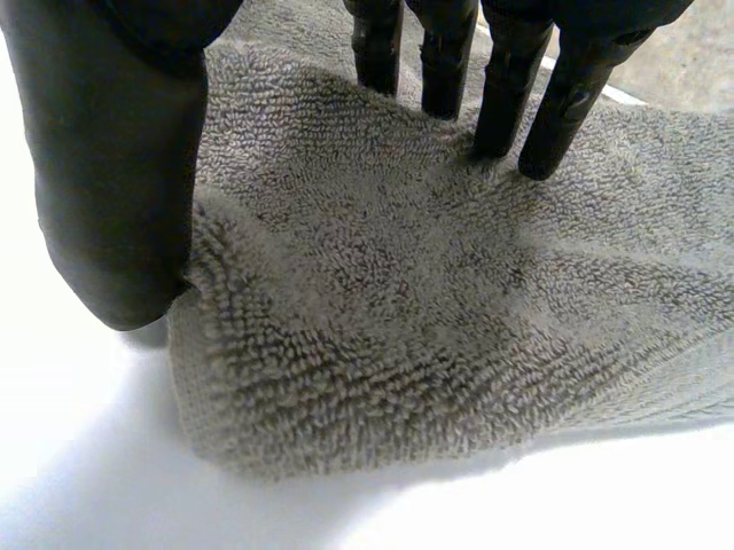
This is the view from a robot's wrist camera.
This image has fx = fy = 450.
In this picture, how far from the camera is the spot at pixel (x=665, y=60)? 58.5 cm
Estimate the distance that separates the spot at pixel (x=693, y=64) and the spot at pixel (x=657, y=100). 5.2 cm
Has the spot at pixel (x=684, y=39) got more than 130 cm of space between it and the camera? no
Along the viewing direction, how far away is the spot at pixel (x=657, y=100)? 60.6 cm
What's the distance from my viewpoint to the spot at pixel (x=693, y=64)? 57.0 cm
